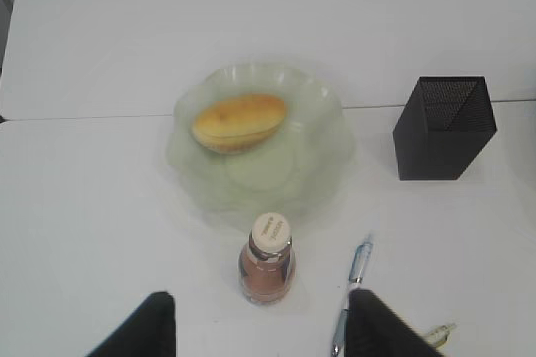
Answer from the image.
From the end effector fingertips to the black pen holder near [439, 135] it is 44.6 cm.
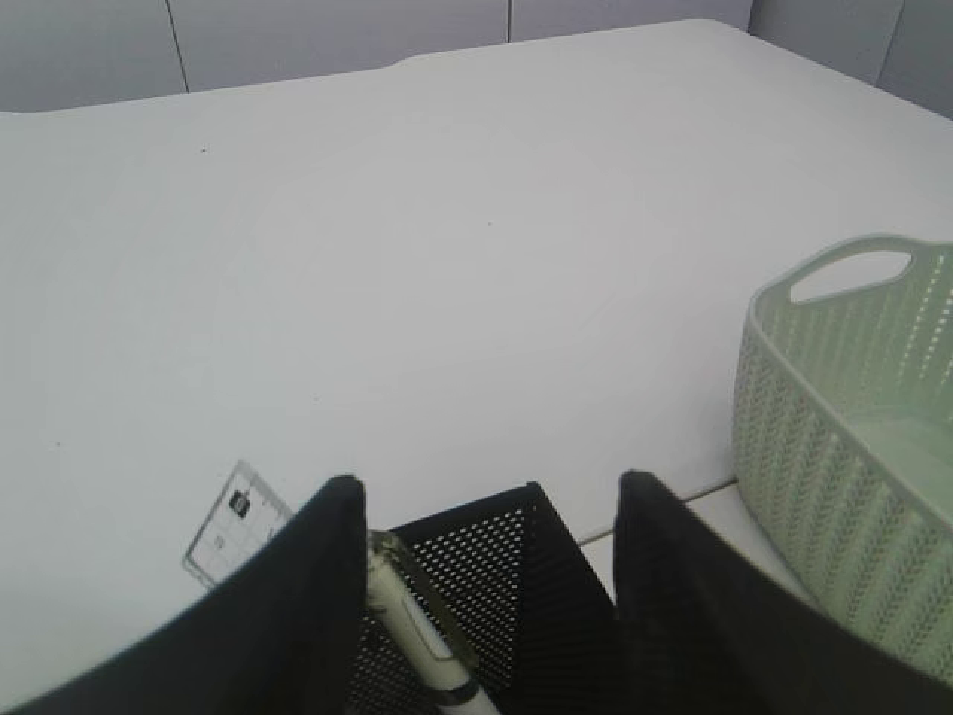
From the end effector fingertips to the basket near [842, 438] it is 16.4 cm.
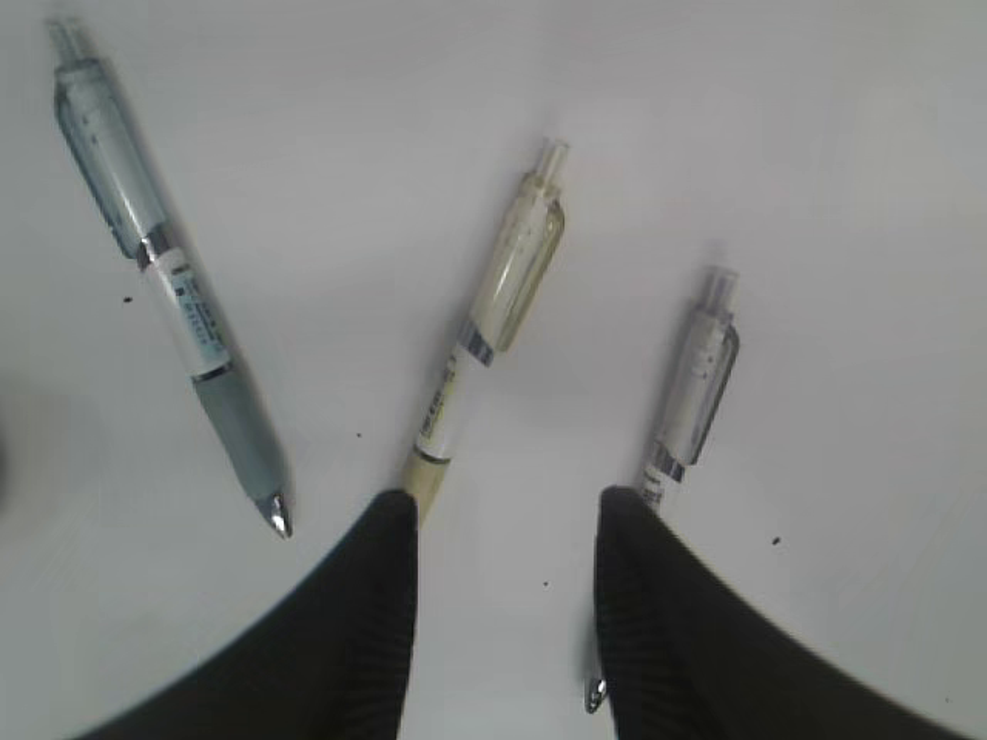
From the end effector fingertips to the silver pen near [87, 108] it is 15.1 cm.
